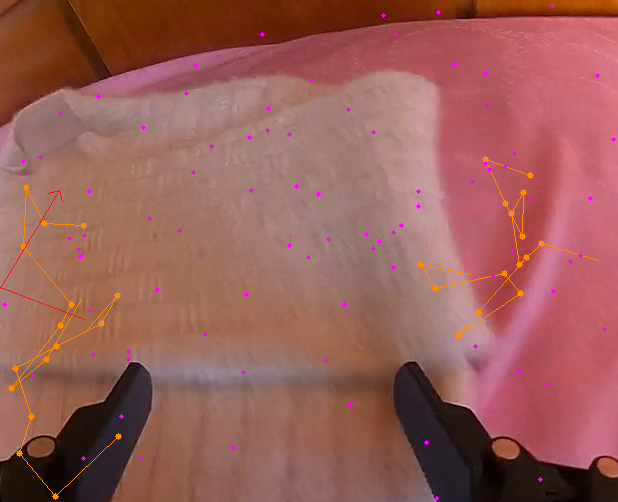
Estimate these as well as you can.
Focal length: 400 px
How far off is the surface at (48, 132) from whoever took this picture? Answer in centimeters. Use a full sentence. The scene depth at the surface at (48, 132) is 23.6 cm.
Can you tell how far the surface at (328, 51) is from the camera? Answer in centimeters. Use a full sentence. The scene depth at the surface at (328, 51) is 27.2 cm.
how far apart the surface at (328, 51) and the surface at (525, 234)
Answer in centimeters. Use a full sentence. The distance from the surface at (328, 51) to the surface at (525, 234) is 20.4 cm.
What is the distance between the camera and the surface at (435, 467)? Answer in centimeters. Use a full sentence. In this image, the depth of the surface at (435, 467) is roughly 8.0 cm.
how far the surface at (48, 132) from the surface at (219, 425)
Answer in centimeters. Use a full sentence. A straight line from the surface at (48, 132) to the surface at (219, 425) would be 24.7 cm long.
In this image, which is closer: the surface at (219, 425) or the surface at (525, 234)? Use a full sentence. Out of the surface at (219, 425) and the surface at (525, 234), closest to the camera is the surface at (219, 425).
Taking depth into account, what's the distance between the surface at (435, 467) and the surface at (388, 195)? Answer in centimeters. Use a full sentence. The 3D distance between the surface at (435, 467) and the surface at (388, 195) comes to 10.5 cm.
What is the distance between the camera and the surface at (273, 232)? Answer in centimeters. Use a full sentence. Along the camera's viewing axis, the surface at (273, 232) is 16.3 cm out.
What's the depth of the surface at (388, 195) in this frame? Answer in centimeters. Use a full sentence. The picture puts the surface at (388, 195) at a depth of 15.5 cm.
